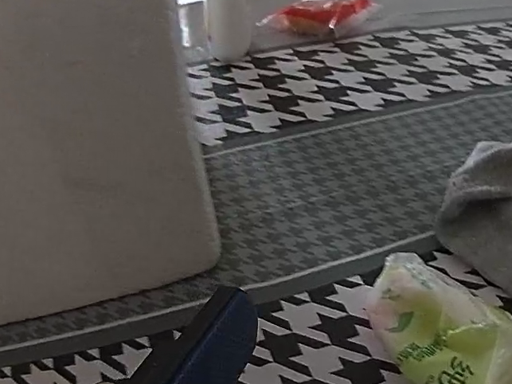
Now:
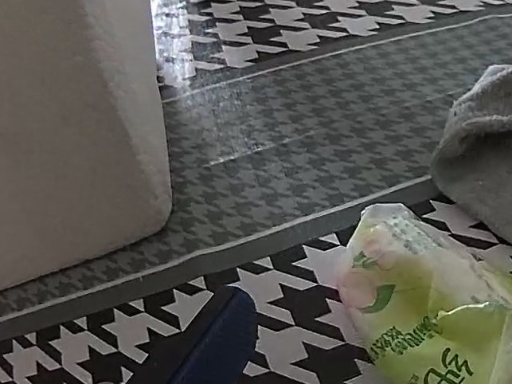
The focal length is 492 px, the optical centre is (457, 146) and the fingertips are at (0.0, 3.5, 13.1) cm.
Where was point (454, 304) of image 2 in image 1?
[459, 325]
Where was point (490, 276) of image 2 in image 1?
[484, 307]
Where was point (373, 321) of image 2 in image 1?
[397, 338]
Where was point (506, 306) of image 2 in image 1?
[497, 326]
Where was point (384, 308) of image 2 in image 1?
[406, 329]
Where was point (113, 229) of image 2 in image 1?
[171, 265]
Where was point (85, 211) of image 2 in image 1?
[153, 248]
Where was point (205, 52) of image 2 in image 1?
[231, 116]
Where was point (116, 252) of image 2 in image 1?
[172, 284]
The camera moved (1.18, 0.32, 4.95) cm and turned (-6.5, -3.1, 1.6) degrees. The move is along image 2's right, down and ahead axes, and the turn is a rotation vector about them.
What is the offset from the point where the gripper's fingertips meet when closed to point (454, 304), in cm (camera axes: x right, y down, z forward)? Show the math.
In image 1: (459, 325)
Lens distortion: too large to triangulate
Depth by eye ≈ 12.1 cm
Right of the camera = (x - centre x) · depth / focal length = (454 - 457) · 12.1 / 492 = -0.1 cm
Down from the camera = (y - centre y) · depth / focal length = (304 - 146) · 12.1 / 492 = 3.9 cm
From the fingertips = (right, down, depth) - fingertips = (-0.1, 3.9, 12.1) - (0.0, 3.5, 13.1) = (-0.1, 0.4, -1.0) cm
If I closed now, would that point be between the fingertips? yes
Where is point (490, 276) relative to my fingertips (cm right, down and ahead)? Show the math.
In image 1: (484, 307)
Lens distortion: too large to triangulate
Depth by eye ≈ 13.0 cm
Right of the camera = (x - centre x) · depth / focal length = (490 - 457) · 13.0 / 492 = 0.9 cm
Down from the camera = (y - centre y) · depth / focal length = (276 - 146) · 13.0 / 492 = 3.4 cm
From the fingertips = (right, down, depth) - fingertips = (0.9, 3.4, 13.0) - (0.0, 3.5, 13.1) = (0.9, -0.1, -0.1) cm
If I closed now, would that point be between the fingertips? yes
